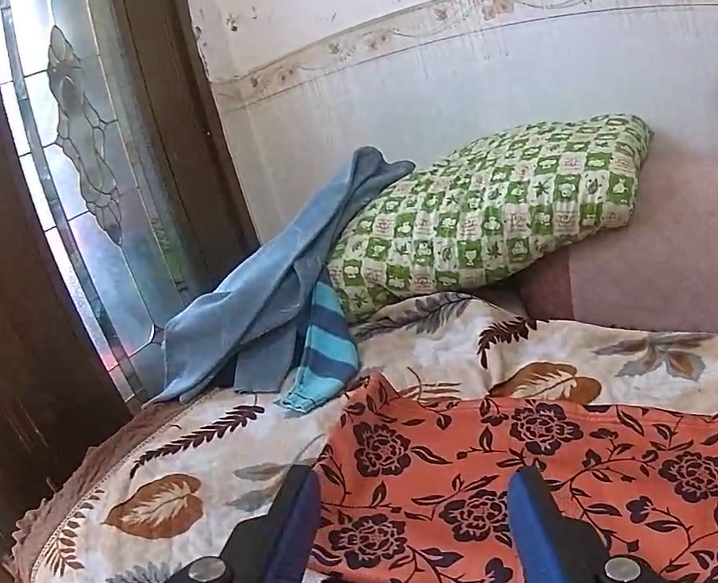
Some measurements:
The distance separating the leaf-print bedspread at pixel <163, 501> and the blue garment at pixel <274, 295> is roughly 36.3cm.
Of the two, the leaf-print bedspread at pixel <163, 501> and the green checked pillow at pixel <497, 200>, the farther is the green checked pillow.
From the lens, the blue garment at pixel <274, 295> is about 77.4cm away.
